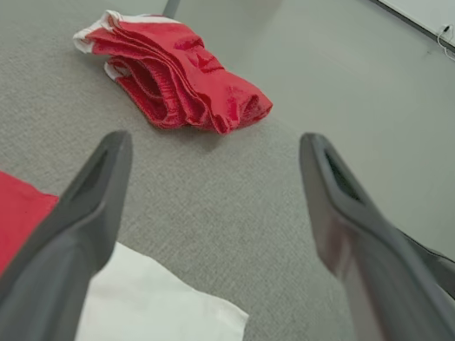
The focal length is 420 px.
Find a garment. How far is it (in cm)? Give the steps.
Location: (184, 91)
Endpoints: (103, 16), (232, 130)
Size in pixels = √((232 - 103)² + (130 - 16)²) = 172 px
Physical size ≈ 15.4 cm
Distance from the camera = focal length · physical size / size in pixels = 420 · 15.4 / 172 = 37.6 cm
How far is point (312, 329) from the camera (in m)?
0.280
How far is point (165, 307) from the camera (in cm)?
22.7
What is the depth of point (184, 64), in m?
0.354
